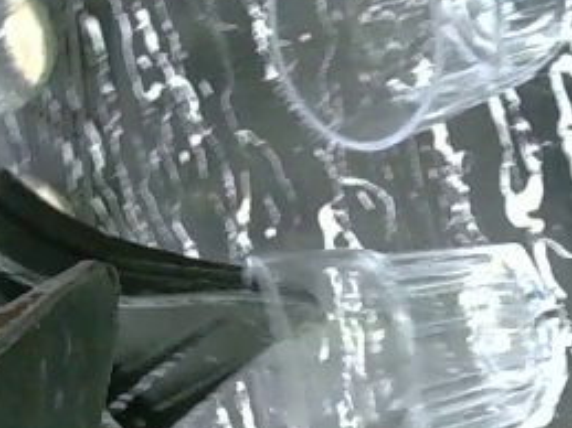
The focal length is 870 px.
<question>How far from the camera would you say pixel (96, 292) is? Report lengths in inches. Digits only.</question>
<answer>5.5</answer>
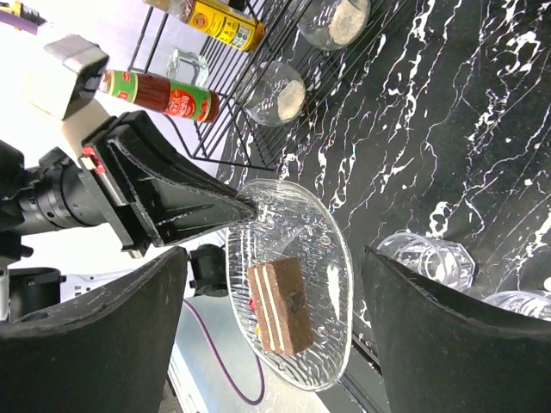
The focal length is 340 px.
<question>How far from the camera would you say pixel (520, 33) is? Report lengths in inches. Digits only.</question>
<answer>13.6</answer>
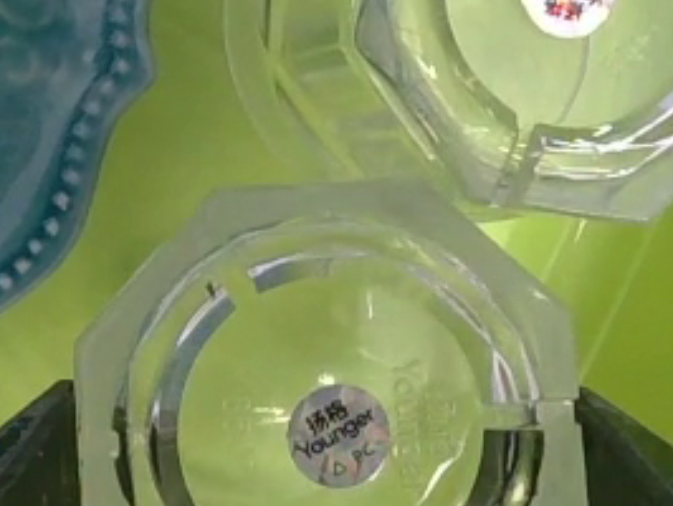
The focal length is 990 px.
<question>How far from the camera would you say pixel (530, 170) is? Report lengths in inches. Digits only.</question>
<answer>5.3</answer>
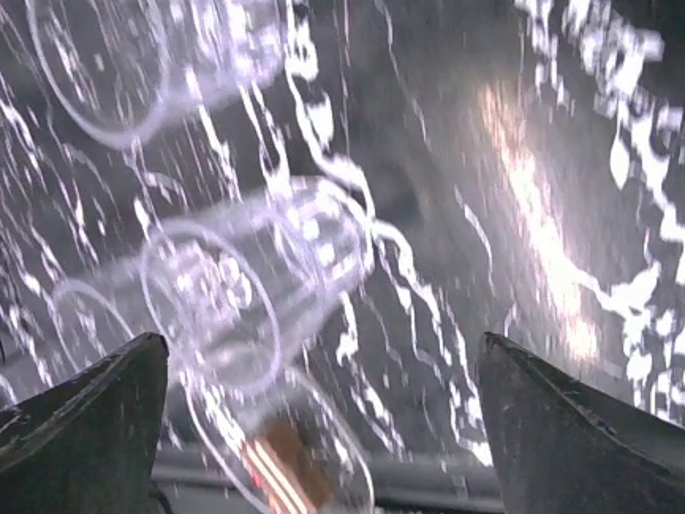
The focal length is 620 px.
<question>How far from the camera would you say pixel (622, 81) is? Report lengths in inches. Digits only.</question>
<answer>8.8</answer>
